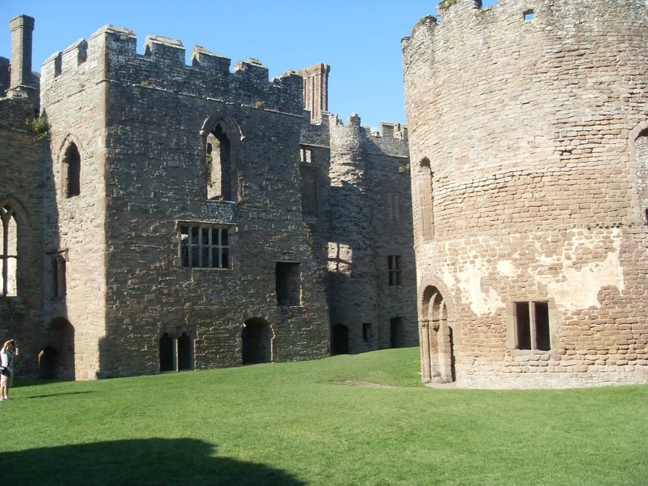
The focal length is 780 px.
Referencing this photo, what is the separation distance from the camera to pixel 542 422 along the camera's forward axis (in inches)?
467

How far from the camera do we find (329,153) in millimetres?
33812

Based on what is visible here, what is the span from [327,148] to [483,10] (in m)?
17.1

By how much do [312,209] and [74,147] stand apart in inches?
450

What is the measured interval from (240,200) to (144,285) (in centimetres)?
460

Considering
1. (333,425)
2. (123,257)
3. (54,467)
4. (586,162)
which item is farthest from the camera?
(123,257)

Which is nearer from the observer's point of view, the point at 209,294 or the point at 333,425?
the point at 333,425

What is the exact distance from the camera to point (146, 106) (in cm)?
2373

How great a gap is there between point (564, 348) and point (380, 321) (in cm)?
1933

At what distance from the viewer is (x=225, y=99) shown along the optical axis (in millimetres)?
25766

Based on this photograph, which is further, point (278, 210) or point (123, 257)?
point (278, 210)

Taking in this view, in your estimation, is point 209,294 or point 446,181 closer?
point 446,181

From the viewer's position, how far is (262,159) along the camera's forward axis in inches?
1041

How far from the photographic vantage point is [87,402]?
604 inches

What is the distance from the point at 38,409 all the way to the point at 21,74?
14533 mm

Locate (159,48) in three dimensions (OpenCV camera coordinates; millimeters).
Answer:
(-5114, -6058, 24391)

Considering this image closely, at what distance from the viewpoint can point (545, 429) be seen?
11.4 m

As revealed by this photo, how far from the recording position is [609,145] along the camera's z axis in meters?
15.8

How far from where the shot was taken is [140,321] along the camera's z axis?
22.8 meters

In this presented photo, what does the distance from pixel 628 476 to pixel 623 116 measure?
915cm

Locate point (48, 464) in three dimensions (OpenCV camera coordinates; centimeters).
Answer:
(-342, 275, 973)

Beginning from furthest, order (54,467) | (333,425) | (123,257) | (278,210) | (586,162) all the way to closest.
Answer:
(278,210), (123,257), (586,162), (333,425), (54,467)

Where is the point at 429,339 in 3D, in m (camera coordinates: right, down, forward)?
(2.51, 2.29, 18.67)
